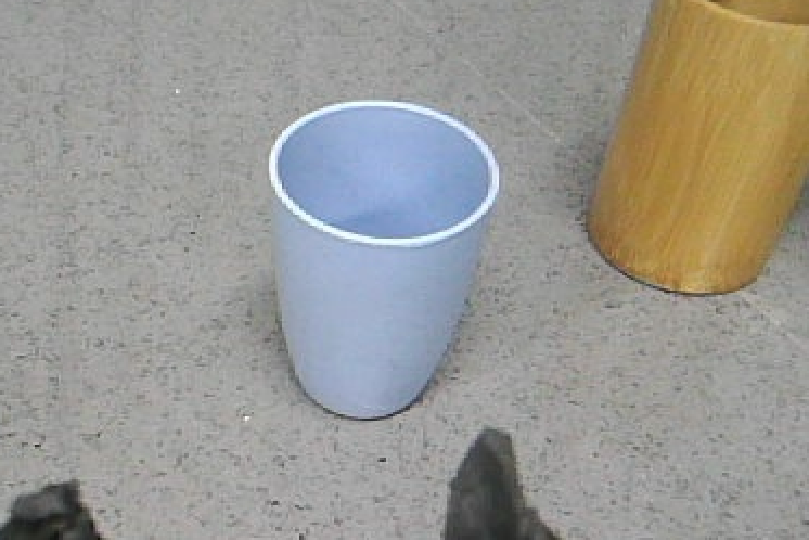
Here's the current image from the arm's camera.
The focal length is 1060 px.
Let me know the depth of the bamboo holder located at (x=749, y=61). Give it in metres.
0.40 m

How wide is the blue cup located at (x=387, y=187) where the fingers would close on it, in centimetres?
7 cm

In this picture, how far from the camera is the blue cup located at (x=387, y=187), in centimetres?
41 cm

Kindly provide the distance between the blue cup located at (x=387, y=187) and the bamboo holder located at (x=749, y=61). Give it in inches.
6 in

